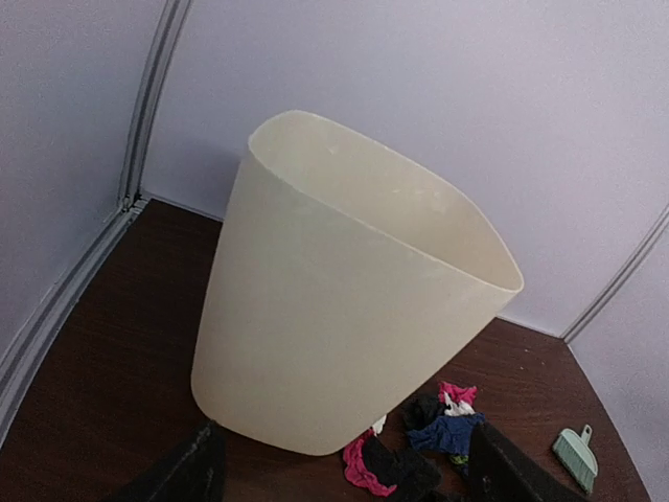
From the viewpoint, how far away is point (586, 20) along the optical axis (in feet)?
1.438

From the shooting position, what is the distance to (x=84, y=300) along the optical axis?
13.03 inches

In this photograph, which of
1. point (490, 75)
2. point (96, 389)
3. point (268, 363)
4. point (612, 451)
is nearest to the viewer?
point (268, 363)

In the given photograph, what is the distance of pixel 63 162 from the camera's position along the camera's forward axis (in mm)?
298

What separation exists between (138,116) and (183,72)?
10.1 cm

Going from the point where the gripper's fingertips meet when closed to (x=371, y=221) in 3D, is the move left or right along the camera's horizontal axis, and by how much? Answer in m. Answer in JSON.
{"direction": "right", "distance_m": 0.030}

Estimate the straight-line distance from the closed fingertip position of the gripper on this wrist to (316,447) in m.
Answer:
0.249

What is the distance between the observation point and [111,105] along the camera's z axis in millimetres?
369

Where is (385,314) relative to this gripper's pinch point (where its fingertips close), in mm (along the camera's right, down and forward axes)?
(22, -24, 99)

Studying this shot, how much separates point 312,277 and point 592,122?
71.0cm

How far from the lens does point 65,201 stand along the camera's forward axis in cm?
33.4

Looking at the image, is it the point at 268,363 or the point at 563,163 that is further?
the point at 563,163

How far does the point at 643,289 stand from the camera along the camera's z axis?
73.2cm

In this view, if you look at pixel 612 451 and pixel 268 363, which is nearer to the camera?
pixel 268 363

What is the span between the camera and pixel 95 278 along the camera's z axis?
364 mm

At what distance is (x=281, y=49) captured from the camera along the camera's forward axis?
462mm

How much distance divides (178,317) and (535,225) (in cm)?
70.0

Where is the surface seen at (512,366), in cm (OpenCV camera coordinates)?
(34.7, 21.4, 64.1)

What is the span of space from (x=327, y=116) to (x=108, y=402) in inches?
19.39

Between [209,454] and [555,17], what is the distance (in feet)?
2.402

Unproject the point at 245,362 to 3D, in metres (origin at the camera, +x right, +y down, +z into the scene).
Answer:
(-0.069, 0.071, 0.235)

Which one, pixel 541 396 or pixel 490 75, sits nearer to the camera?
pixel 490 75

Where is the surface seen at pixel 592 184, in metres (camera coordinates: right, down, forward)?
(0.558, -0.172, 0.640)

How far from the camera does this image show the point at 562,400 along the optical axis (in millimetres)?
624

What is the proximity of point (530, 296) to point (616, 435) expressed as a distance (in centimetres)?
43.1

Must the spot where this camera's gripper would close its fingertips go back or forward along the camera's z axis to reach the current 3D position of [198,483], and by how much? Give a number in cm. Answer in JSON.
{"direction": "back", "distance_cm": 1.9}

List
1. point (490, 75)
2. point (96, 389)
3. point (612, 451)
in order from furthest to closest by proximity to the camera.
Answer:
point (612, 451), point (490, 75), point (96, 389)
